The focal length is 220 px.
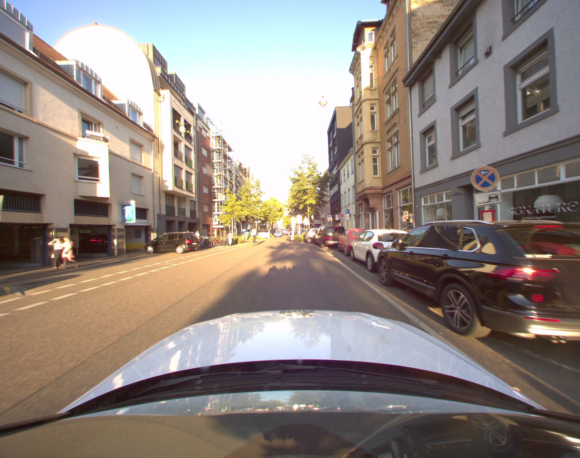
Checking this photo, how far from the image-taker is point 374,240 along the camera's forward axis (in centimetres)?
755

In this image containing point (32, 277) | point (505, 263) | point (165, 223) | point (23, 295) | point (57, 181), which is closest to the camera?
point (505, 263)

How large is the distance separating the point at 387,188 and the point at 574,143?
10.9 m

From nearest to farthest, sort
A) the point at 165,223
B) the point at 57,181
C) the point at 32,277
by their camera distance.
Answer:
the point at 32,277 → the point at 57,181 → the point at 165,223

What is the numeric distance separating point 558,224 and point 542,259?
2.79 ft

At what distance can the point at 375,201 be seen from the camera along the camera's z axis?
57.2 feet

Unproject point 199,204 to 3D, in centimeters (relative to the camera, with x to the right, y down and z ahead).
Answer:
(-1301, -310, 2985)

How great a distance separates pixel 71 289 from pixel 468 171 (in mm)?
14402

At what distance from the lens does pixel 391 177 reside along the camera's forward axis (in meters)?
15.5

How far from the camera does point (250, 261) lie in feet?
35.0

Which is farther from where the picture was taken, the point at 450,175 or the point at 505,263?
the point at 450,175

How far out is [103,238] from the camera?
17.8m

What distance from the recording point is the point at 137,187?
18.5 meters

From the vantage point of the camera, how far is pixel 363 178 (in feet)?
59.8

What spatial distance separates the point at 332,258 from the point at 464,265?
814 centimetres

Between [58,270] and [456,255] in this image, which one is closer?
[456,255]

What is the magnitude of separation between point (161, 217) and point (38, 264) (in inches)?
401

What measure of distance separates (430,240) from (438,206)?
32.4 ft

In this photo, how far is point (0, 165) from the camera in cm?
968

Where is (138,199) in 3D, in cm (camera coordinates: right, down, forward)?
(-1308, -233, 1830)

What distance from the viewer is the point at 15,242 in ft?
52.9

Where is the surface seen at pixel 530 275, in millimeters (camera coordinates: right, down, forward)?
(2689, 534, 2471)

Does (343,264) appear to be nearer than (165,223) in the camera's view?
Yes
